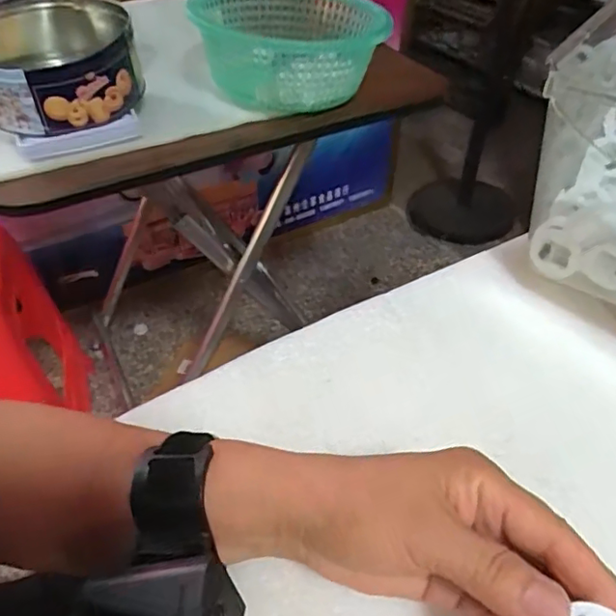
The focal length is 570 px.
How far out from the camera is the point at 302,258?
168.0cm

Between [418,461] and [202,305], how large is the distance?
1.318m

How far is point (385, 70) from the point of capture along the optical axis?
0.763 metres

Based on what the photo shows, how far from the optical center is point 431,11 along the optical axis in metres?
2.292

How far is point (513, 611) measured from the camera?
0.692 ft

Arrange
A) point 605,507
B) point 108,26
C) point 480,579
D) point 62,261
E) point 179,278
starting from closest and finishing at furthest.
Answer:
point 480,579 < point 605,507 < point 108,26 < point 62,261 < point 179,278

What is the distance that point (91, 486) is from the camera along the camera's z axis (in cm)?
27.1

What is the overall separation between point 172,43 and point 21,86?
0.959ft

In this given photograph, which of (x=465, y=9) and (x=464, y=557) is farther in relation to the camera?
(x=465, y=9)

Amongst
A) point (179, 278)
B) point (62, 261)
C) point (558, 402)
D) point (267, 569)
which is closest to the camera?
point (267, 569)

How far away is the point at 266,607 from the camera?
27.2cm

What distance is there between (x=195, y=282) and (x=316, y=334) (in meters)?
1.200

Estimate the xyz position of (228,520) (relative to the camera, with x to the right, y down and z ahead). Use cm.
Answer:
(-3.7, 9.9, 26.0)

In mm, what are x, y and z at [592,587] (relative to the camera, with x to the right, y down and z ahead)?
(103, 102, 211)

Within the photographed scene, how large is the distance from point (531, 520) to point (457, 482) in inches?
1.22

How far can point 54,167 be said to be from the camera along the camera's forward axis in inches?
25.00

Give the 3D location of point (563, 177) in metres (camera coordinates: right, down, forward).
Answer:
(0.181, -0.093, 0.424)

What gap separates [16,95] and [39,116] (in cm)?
2.9

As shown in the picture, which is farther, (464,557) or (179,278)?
(179,278)

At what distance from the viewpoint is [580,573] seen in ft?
0.703

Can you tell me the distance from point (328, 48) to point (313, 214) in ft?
3.301

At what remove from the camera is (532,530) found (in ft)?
0.743

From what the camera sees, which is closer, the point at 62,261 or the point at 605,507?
the point at 605,507
